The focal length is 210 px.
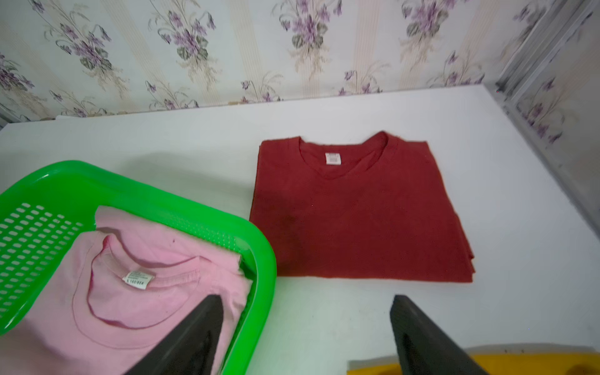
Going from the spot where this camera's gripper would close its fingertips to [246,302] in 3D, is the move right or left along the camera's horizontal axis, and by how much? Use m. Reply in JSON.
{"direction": "left", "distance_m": 0.068}

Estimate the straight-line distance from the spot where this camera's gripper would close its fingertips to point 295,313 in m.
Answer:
0.19

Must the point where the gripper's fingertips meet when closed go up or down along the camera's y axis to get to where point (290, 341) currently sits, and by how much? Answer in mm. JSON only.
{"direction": "down", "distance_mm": 116}

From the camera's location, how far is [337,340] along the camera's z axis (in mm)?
239

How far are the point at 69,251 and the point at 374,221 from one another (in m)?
0.44

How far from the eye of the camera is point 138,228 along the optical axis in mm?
286

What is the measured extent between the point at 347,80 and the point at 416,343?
489 mm

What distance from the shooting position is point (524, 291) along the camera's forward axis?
250 mm

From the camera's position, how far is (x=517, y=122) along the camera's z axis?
17.46 inches

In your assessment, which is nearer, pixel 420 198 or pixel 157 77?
pixel 420 198

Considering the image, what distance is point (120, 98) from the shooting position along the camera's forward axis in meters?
0.50

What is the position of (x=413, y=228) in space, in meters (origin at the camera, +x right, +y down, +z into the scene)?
(0.149, 0.053, 0.279)

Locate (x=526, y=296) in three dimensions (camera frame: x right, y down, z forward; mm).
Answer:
(266, 121, 247)

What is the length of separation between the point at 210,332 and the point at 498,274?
33.6cm

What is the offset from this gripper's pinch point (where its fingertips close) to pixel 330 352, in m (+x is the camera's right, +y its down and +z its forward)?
(0.032, 0.122, 0.139)

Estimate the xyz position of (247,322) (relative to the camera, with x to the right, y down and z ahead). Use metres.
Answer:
(-0.045, 0.106, 0.175)

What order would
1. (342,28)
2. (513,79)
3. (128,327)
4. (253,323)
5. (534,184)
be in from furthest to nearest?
(513,79)
(342,28)
(534,184)
(128,327)
(253,323)

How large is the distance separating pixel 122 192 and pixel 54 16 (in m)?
0.39

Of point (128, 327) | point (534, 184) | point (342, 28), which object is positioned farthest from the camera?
point (342, 28)

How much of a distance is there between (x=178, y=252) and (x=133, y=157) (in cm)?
25.6

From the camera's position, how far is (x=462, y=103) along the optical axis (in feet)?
1.38

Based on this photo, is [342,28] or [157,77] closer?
[342,28]

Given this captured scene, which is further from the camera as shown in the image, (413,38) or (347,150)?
(413,38)

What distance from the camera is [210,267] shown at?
26.7cm

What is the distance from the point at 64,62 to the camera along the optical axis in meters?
0.44

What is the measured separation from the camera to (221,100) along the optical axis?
0.51 metres

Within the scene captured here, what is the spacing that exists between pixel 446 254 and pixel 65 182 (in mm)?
499
